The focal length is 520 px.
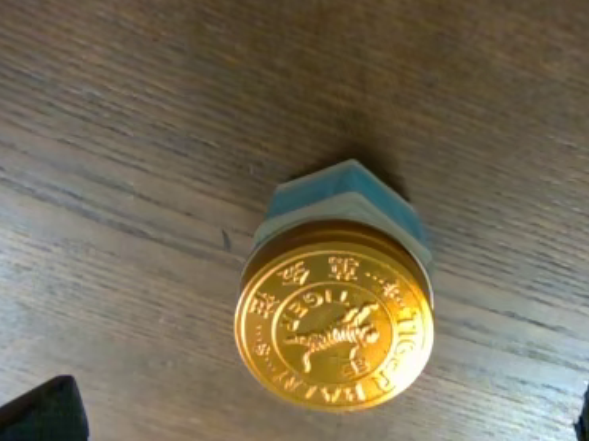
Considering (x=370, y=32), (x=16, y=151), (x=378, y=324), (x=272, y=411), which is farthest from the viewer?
(x=272, y=411)

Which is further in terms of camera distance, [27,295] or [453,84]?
[27,295]

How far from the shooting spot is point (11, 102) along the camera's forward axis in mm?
146

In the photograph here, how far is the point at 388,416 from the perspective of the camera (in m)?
0.170

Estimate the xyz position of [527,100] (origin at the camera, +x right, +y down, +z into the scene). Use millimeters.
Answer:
(61, -32, 130)

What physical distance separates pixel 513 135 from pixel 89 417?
0.540 feet

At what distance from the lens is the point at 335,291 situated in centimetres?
9.7

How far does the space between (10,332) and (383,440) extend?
0.127 m

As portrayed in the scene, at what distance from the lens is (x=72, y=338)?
17.1 centimetres

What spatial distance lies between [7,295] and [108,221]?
0.044 metres

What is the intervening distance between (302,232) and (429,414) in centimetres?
10.2

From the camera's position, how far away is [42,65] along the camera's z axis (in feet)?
0.463

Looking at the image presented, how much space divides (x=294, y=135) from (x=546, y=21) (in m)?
0.071

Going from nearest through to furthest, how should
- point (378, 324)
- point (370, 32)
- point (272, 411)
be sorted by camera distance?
point (378, 324), point (370, 32), point (272, 411)

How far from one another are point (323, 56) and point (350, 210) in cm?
4.8

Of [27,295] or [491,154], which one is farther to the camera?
[27,295]

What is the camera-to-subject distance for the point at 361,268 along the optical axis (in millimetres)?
95

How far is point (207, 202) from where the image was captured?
0.150 meters

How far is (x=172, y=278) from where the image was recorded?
0.159 meters

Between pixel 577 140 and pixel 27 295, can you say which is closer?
pixel 577 140

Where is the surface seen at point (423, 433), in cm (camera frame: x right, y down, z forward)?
(4.4, 7.2, 17.1)

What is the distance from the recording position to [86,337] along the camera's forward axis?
17.0cm

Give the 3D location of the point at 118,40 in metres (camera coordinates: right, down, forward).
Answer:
(-0.045, -0.047, 0.137)
